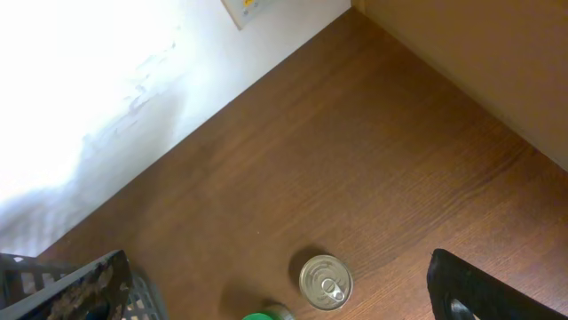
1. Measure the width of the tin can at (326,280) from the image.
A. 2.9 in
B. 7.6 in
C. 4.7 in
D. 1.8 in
A
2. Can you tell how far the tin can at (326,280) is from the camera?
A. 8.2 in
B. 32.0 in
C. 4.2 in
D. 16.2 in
D
